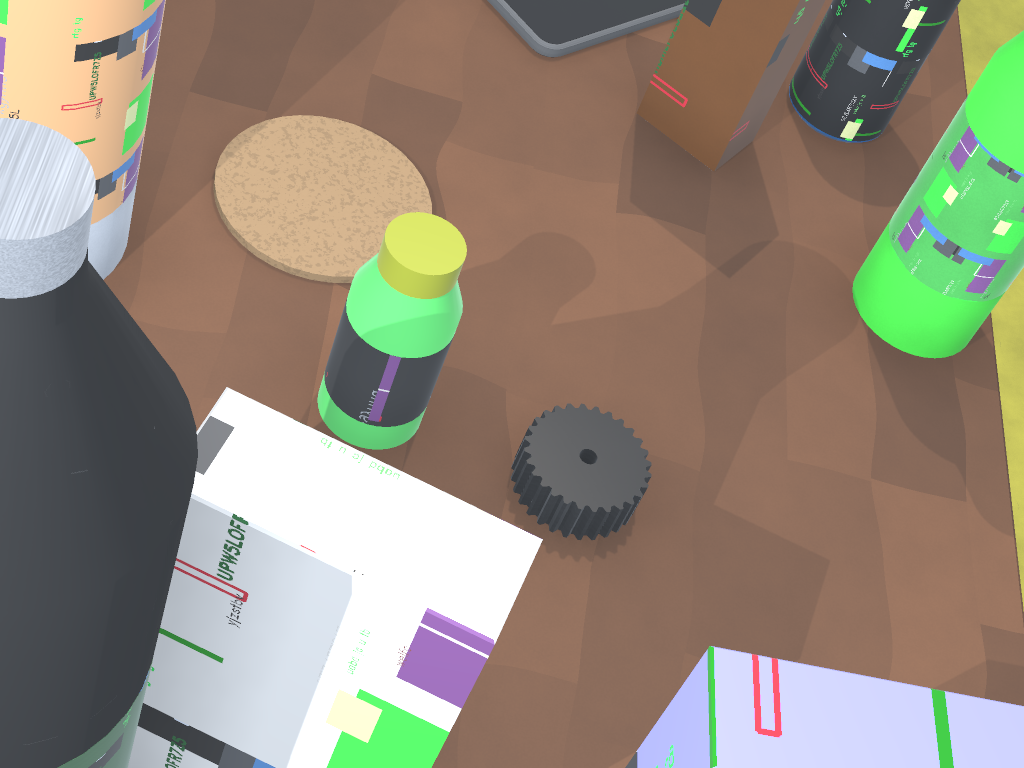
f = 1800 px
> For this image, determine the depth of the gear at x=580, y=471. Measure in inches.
27.4
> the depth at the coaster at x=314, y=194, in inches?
30.3
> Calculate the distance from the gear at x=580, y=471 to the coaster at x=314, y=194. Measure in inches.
7.0
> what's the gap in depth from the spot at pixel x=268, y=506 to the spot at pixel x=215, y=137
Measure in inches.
12.6
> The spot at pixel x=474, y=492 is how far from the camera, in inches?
27.6
